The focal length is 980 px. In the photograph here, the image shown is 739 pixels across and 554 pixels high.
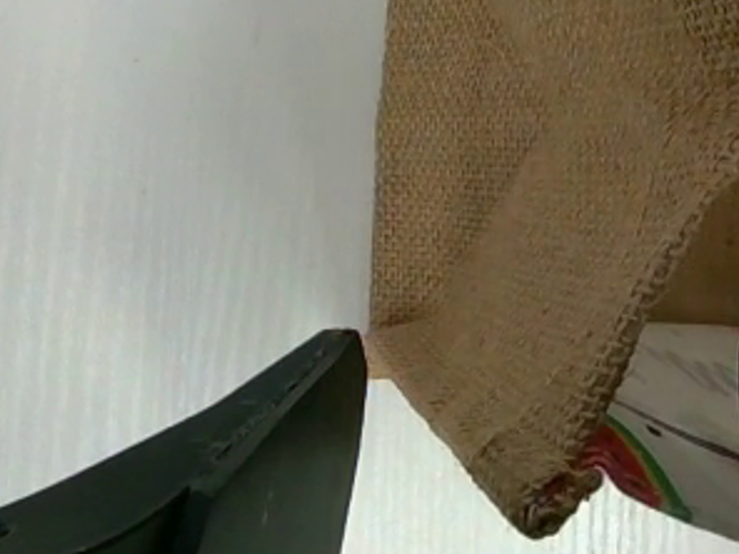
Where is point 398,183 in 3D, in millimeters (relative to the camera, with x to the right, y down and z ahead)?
(8, -24, 254)

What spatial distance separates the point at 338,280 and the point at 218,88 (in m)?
0.058

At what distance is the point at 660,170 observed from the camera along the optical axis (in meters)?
0.136

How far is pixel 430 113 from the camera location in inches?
9.49

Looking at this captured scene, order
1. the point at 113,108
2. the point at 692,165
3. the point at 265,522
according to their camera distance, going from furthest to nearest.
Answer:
the point at 113,108
the point at 692,165
the point at 265,522

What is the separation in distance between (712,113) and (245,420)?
0.073m

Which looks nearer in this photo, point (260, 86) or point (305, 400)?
point (305, 400)

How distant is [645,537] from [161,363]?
0.147 m

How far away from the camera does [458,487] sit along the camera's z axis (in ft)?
0.901

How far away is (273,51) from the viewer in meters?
0.259

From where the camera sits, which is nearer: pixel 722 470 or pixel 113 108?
pixel 722 470

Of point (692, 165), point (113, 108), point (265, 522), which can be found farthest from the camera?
point (113, 108)

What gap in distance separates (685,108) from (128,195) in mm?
162

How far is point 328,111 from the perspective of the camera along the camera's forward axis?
0.858 feet

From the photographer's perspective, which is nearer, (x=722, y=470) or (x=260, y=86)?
(x=722, y=470)

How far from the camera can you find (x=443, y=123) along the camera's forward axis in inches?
9.28

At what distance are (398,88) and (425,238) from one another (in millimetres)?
41

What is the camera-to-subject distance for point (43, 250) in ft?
0.840

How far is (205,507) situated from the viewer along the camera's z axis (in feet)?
0.293

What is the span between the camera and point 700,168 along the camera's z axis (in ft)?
0.419

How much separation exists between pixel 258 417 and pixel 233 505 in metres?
0.017

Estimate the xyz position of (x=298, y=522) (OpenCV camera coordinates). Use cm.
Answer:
(-0.8, 2.9, 11.8)

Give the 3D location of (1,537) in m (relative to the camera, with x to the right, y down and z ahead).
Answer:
(-0.027, 0.020, 0.080)
